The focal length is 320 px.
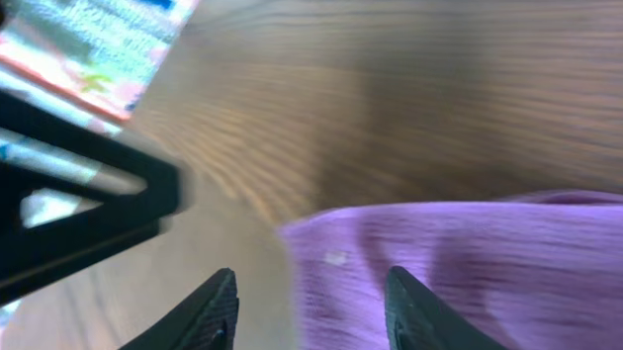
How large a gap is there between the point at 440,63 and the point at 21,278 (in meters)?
0.226

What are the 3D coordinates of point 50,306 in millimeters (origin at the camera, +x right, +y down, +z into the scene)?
(-388, 195, 468)

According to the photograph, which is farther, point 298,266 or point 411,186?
point 411,186

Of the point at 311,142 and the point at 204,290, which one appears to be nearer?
the point at 204,290

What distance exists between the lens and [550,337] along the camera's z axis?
11.7 centimetres

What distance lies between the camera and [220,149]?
33.9cm

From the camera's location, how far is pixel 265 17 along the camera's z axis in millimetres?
399

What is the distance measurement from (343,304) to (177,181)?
0.282 ft

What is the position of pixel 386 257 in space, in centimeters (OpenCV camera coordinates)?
(3.2, 3.5, 13.8)

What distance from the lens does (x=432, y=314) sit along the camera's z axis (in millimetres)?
67

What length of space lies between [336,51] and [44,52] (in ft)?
2.388

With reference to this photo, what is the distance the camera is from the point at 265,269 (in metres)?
0.232

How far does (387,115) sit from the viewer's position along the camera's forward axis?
220 mm

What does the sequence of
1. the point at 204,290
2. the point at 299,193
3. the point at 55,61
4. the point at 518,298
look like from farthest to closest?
1. the point at 55,61
2. the point at 299,193
3. the point at 518,298
4. the point at 204,290

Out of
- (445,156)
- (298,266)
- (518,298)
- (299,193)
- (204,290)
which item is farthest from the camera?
(299,193)

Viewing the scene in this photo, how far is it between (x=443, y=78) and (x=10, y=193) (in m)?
0.229

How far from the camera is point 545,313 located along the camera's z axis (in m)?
0.119

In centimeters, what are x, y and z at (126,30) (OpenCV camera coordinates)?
(-43.3, -33.8, 73.5)

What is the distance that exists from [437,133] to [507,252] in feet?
0.279

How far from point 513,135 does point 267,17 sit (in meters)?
0.331

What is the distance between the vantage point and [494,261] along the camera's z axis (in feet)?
0.420

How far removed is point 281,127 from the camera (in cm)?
28.8

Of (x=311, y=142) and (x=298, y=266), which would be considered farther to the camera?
(x=311, y=142)
